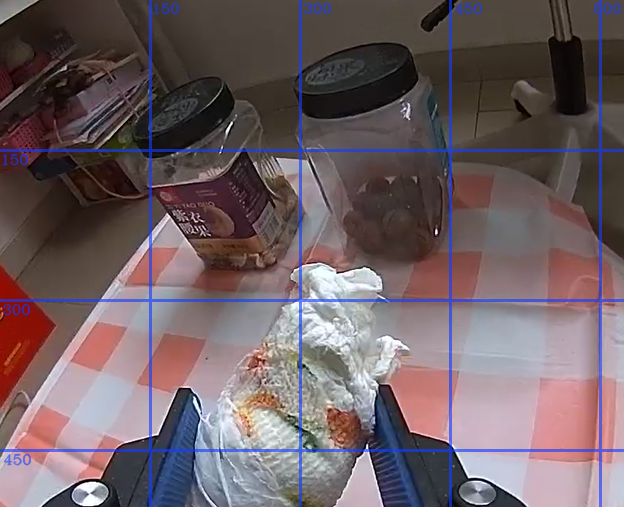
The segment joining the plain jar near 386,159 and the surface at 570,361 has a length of 190 millimeters.
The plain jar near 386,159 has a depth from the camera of 347 millimeters.
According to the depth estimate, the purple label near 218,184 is 392 millimeters from the camera.
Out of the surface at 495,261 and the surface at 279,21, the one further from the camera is the surface at 279,21.
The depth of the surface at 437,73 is 1169 millimeters.
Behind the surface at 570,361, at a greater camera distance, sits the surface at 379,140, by 52 millimeters.
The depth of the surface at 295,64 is 1276 millimeters.
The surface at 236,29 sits 1233 millimeters from the camera.
